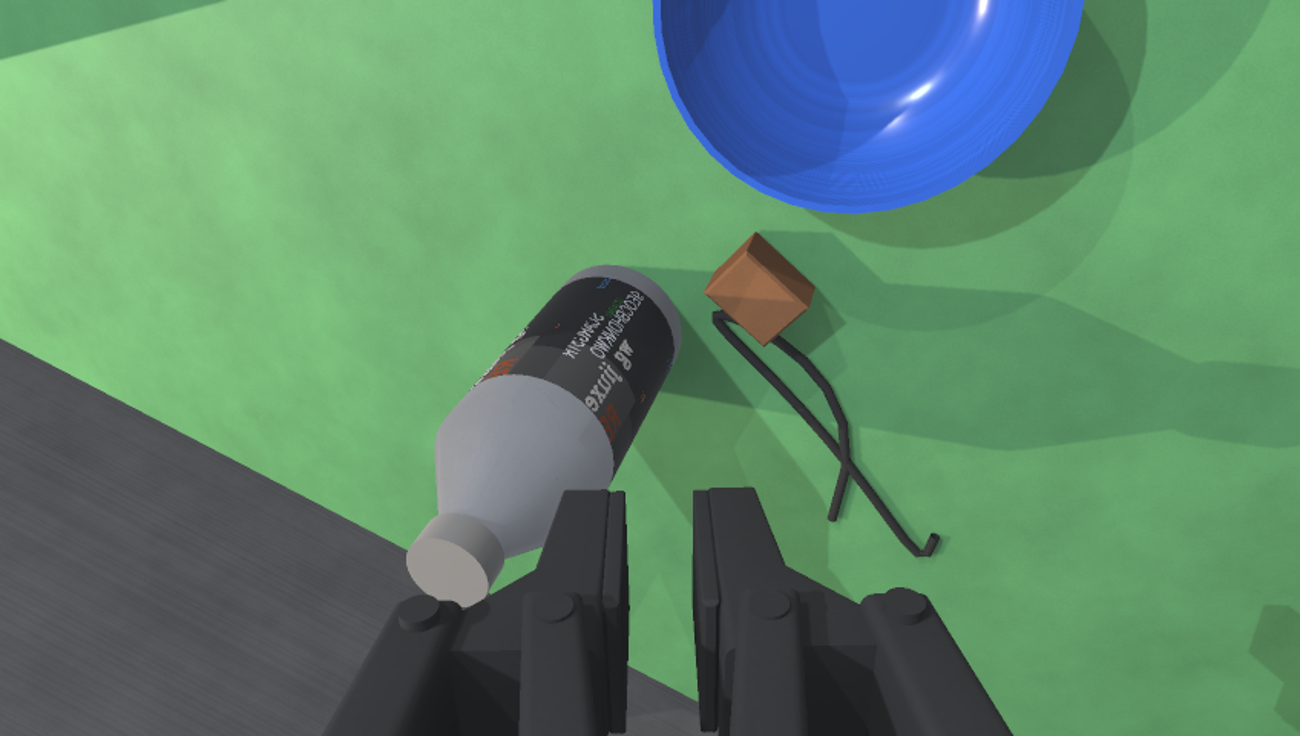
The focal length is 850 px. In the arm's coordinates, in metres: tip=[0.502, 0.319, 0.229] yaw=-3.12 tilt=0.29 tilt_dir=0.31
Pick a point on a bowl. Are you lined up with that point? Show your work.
Bowl: pixel (860, 89)
Spot straight below the gripper: (834, 115)
Gap right in the image ≈ 0.009 m
Gap up in the image ≈ 0.009 m
Image right, in the arm's axes = (cos(yaw), sin(yaw)) = (cos(-3.12), sin(-3.12)) = (-1.000, -0.022)
Image up, in the arm's axes = (-sin(yaw), cos(yaw)) = (0.022, -1.000)
Move = gap right * image right + gap up * image up = 0.009 * (-1.000, -0.022) + 0.009 * (0.022, -1.000) = (-0.009, -0.009) m
New position = tip + move = (0.502, 0.319) + (-0.009, -0.009) = (0.493, 0.310) m
Distance to move = sqrt((-0.009)^2 + (-0.009)^2) = 0.013 m
Lined up (within 0.02 m)? 0.013 < 0.02, so yes
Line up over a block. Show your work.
Block: pixel (761, 290)
Spot straight below the gripper: (834, 115)
Gap right in the image ≈ -0.024 m
Gap up in the image ≈ -0.074 m
Image right, in the arm's axes = (cos(yaw), sin(yaw)) = (cos(-3.12), sin(-3.12)) = (-1.000, -0.022)
Image up, in the arm's axes = (-sin(yaw), cos(yaw)) = (0.022, -1.000)
Move = gap right * image right + gap up * image up = -0.024 * (-1.000, -0.022) + (-0.074) * (0.022, -1.000) = (0.022, 0.075) m
New position = tip + move = (0.502, 0.319) + (0.022, 0.075) = (0.524, 0.394) m
Distance to move = sqrt(0.022^2 + 0.075^2) = 0.078 m
Lined up before moving (within 0.02 m)? 0.078 >= 0.02, so no
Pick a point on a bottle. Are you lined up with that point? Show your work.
Bottle: pixel (543, 427)
Spot straight below the gripper: (834, 115)
Gap right in the image ≈ -0.085 m
Gap up in the image ≈ -0.086 m
Image right, in the arm's axes = (cos(yaw), sin(yaw)) = (cos(-3.12), sin(-3.12)) = (-1.000, -0.022)
Image up, in the arm's axes = (-sin(yaw), cos(yaw)) = (0.022, -1.000)
Move = gap right * image right + gap up * image up = -0.085 * (-1.000, -0.022) + (-0.086) * (0.022, -1.000) = (0.083, 0.088) m
New position = tip + move = (0.502, 0.319) + (0.083, 0.088) = (0.585, 0.407) m
Distance to move = sqrt(0.083^2 + 0.088^2) = 0.121 m
Lined up (within 0.02 m)? 0.121 >= 0.02, so no
